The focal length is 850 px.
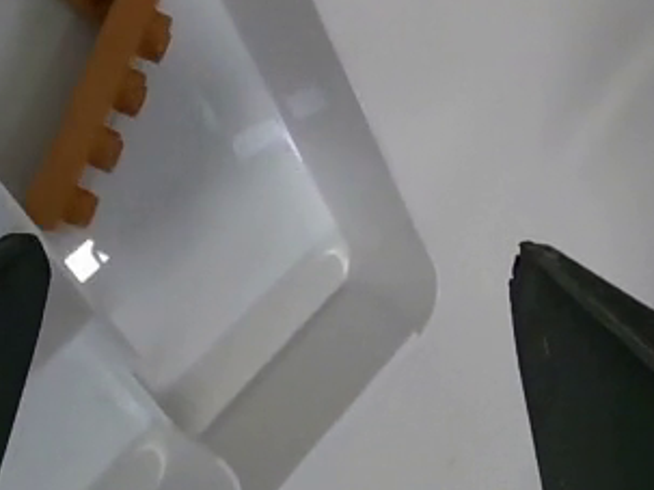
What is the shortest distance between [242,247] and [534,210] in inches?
6.47

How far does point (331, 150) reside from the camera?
27.7 centimetres

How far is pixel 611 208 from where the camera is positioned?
1.412 feet

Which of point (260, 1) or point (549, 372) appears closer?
point (549, 372)

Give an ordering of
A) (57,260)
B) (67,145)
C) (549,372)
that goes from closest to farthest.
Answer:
(549,372) → (67,145) → (57,260)

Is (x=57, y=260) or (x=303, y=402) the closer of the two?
(x=57, y=260)

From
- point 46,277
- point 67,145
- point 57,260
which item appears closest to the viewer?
point 46,277

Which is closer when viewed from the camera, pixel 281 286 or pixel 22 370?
pixel 22 370

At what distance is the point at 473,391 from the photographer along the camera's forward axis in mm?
378

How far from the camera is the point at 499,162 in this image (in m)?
0.358

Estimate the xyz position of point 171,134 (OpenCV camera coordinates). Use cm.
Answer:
(-4.5, -3.2, 24.4)

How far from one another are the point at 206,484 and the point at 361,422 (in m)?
0.074

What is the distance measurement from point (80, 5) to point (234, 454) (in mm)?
151

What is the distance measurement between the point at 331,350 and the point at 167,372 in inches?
2.31

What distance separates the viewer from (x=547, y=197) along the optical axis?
388mm

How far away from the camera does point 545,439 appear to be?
0.430ft

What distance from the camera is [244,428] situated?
28.3 centimetres

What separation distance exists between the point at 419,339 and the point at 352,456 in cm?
5.2

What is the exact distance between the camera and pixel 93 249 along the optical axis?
23.4cm

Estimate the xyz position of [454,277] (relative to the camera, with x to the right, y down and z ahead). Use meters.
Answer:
(0.052, 0.013, 0.352)

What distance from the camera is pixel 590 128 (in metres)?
0.401

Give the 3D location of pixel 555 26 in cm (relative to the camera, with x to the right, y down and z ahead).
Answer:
(10.0, -9.5, 36.5)

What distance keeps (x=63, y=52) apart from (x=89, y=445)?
112mm
